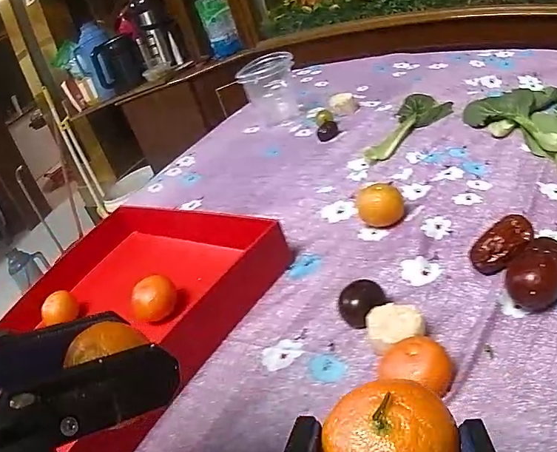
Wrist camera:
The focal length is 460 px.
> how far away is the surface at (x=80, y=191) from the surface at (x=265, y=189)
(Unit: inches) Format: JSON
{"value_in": 84.7}
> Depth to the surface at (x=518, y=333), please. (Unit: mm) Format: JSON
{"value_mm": 203}
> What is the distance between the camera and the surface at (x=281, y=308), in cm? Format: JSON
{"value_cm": 28.6}
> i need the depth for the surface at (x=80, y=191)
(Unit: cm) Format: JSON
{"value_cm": 229.8}
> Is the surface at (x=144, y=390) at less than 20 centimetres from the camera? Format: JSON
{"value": true}
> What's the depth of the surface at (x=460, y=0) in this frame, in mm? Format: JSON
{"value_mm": 1181}
